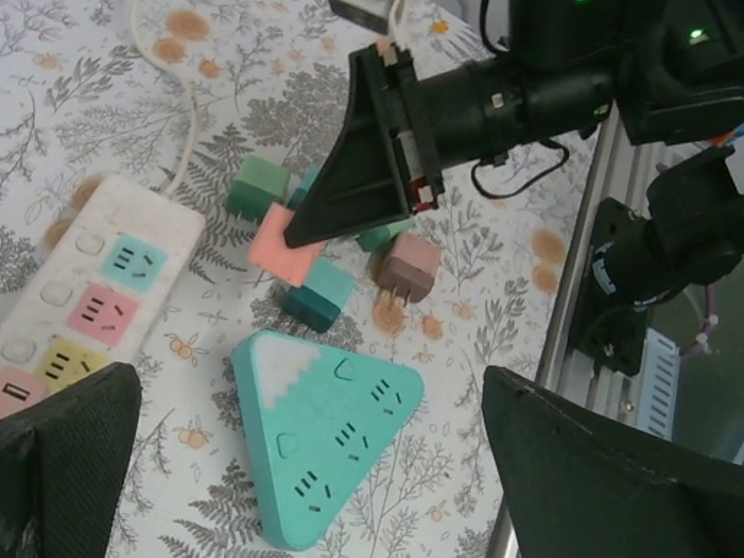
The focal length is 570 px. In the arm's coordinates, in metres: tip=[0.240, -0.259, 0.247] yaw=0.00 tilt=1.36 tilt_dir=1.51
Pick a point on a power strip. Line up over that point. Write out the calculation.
Power strip: pixel (85, 311)
Where the gripper would land: (206, 504)
Error right in the picture ≈ -0.089 m
Error up in the picture ≈ 0.106 m
Picture right, in the arm's axes = (cos(yaw), sin(yaw)) = (cos(0.00), sin(0.00)) = (1.000, 0.000)
Picture up, in the arm's axes = (-sin(yaw), cos(yaw)) = (0.000, 1.000)
Move = error right * picture right + error up * picture up = -0.089 * (1.000, 0.000) + 0.106 * (0.000, 1.000) = (-0.089, 0.106) m
New position = tip + move = (0.240, -0.259) + (-0.089, 0.106) = (0.151, -0.153) m
Length of the move = sqrt((-0.089)^2 + 0.106^2) = 0.138 m
Already lined up (within 0.02 m)? 0.138 >= 0.02, so no
